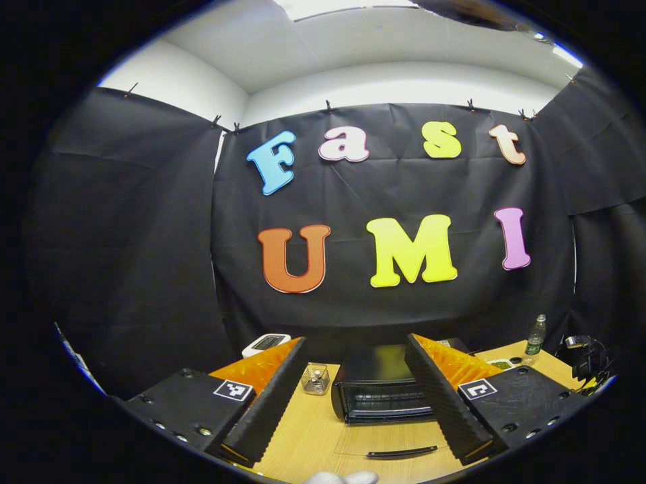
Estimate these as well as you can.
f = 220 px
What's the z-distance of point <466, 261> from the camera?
643mm
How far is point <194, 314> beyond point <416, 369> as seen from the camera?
583mm
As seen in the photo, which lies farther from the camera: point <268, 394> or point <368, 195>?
point <368, 195>
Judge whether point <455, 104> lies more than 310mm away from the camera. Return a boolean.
true
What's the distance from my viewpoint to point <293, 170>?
870mm
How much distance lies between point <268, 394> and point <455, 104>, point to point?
1327mm
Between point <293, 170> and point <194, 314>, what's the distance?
780mm
